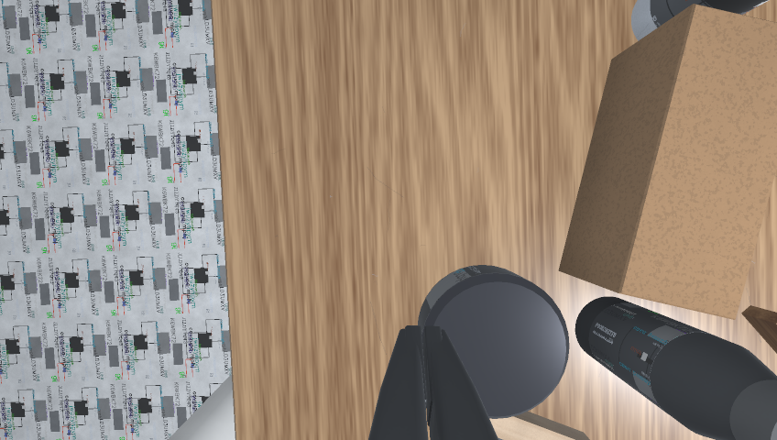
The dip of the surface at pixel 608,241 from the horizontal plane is 90°.
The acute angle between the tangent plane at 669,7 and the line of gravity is 0°.
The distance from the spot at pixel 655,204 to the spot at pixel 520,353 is 102 millimetres.
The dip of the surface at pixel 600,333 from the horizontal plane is 90°.
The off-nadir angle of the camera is 2°.
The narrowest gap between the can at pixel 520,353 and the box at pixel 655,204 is 21 millimetres.
